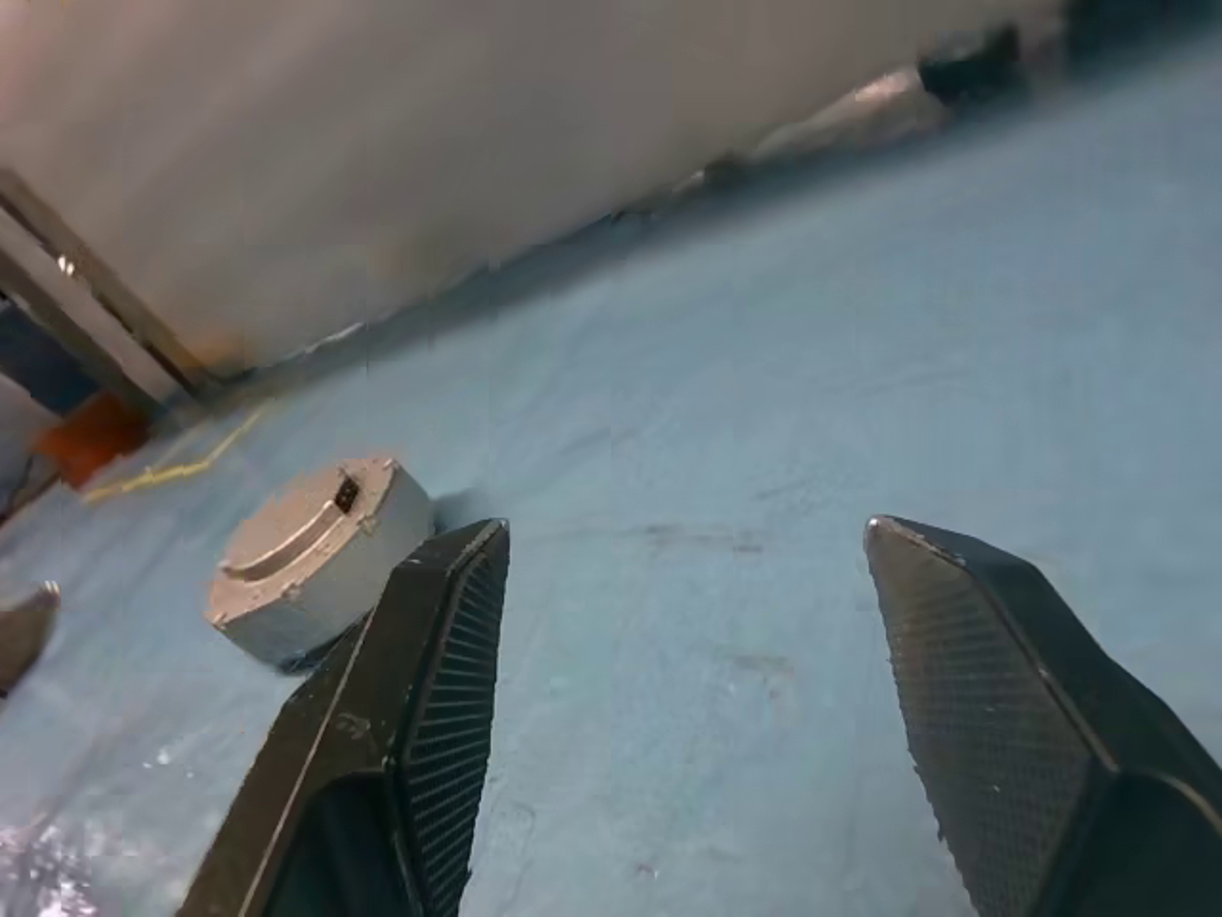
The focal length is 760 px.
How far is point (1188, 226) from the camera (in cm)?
22.0
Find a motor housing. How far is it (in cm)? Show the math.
Position in the image: (316, 574)
Endpoints: (231, 639), (401, 468)
Apparent span = √((401 − 231)² + (639 − 468)²) = 241 px
Actual span ≈ 9.1 cm
Depth = focal length × actual span / apparent span = 760 × 9.1 / 241 = 28.7 cm
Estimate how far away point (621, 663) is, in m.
0.20
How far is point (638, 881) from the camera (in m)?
0.15
